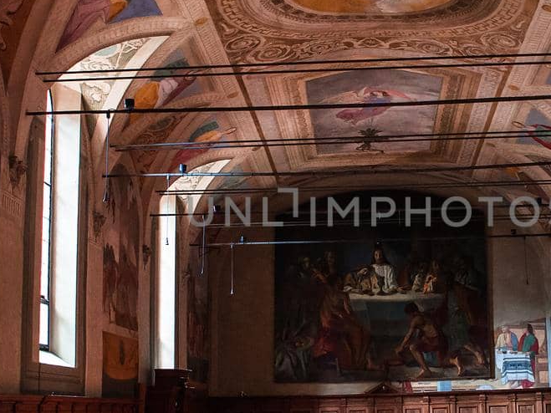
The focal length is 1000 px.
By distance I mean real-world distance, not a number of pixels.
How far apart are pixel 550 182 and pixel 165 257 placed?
31.4 feet

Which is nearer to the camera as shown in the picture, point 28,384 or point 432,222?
point 28,384

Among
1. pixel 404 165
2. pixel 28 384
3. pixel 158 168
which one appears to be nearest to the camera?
pixel 28 384

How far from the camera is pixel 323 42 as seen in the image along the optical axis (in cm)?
1774

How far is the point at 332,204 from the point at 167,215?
345 inches

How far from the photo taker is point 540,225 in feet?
90.2

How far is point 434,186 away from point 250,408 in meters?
8.10

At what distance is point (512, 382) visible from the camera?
2776 centimetres

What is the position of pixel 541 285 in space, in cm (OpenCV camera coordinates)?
(769, 229, 2844)

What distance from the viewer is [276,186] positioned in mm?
27670

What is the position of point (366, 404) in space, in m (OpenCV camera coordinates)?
(2.55, 5.52, 27.88)

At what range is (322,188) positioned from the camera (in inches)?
1127

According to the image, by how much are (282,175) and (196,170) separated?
3.96 metres

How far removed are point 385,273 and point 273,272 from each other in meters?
3.23

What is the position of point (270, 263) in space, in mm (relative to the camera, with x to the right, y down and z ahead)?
(-125, 1648, 29005)

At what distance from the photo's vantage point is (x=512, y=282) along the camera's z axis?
28526 mm

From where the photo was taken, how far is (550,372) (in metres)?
27.6

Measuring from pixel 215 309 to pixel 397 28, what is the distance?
14.0m

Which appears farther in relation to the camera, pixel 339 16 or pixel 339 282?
pixel 339 282

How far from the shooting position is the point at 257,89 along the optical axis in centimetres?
2005

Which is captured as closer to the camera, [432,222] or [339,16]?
[339,16]

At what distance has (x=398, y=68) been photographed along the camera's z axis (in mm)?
18522

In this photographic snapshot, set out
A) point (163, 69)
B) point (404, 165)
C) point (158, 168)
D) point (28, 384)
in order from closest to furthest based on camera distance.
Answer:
point (28, 384) < point (163, 69) < point (158, 168) < point (404, 165)
